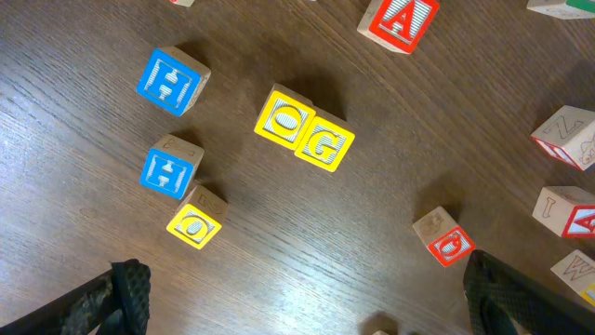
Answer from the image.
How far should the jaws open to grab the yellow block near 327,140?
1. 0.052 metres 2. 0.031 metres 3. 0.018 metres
2.
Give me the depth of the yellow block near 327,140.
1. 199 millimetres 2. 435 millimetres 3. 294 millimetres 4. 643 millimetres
1.
